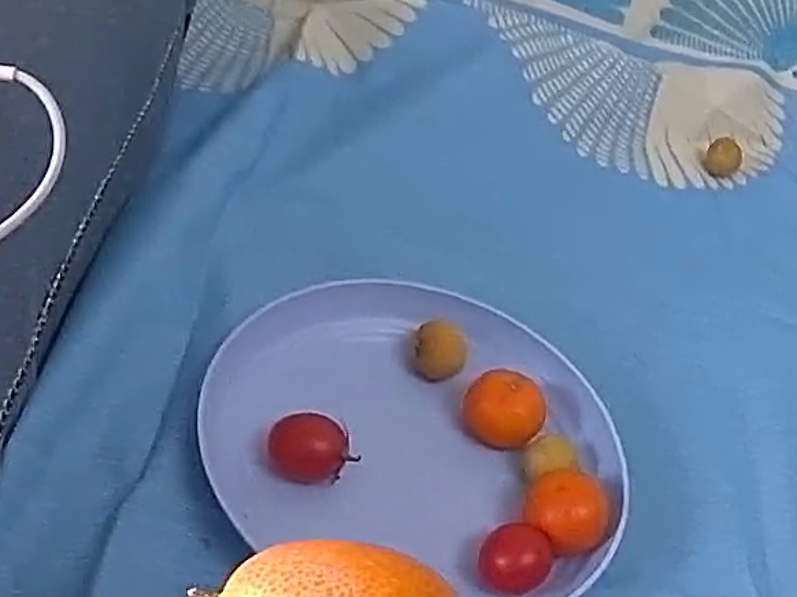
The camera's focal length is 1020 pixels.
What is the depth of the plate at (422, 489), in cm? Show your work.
True span ≈ 19.3 cm
Edge pixels: (204, 377), (625, 499)
Apparent span = √((625 − 204)² + (499 − 377)²) = 438 px
Depth = focal length × true span / apparent span = 1020 × 19.3 / 438 = 44.9 cm
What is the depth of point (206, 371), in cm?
46.3
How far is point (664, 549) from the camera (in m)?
0.45
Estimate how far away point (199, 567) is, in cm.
38.9
